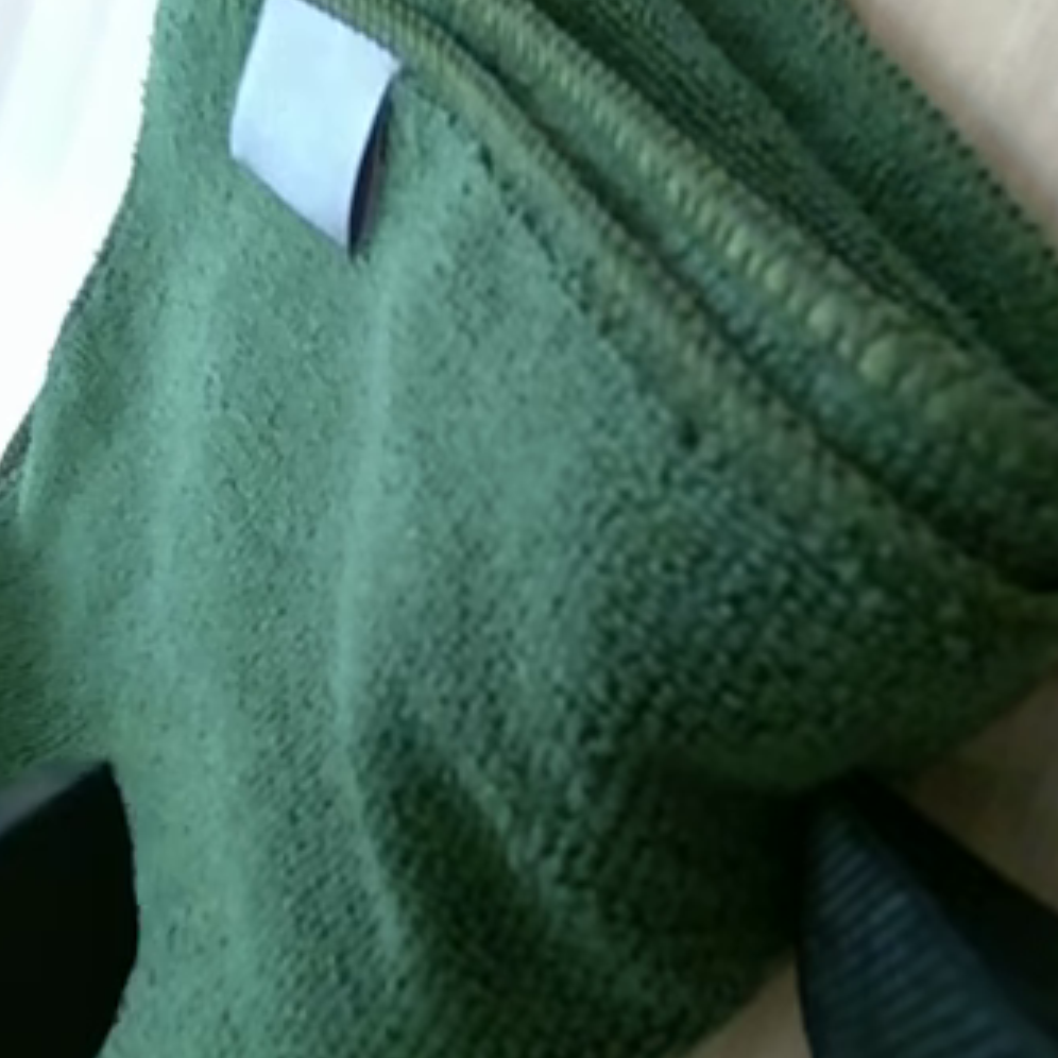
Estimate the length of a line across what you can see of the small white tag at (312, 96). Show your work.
Actual size ≈ 2.4 cm
Endpoints: (285, 201), (334, 16)
Size in the image = √((334 - 285)² + (201 - 16)²) = 191 px
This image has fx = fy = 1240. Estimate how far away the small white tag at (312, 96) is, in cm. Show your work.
Distance = focal length · actual size / size in the image = 1240 · 2.4 / 191 = 15.6 cm
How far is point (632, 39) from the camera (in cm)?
14.3
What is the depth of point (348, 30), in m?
0.15
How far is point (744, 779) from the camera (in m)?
0.11
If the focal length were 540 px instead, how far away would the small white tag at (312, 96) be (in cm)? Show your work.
Distance = focal length · actual size / size in the image = 540 · 2.4 / 191 = 6.8 cm
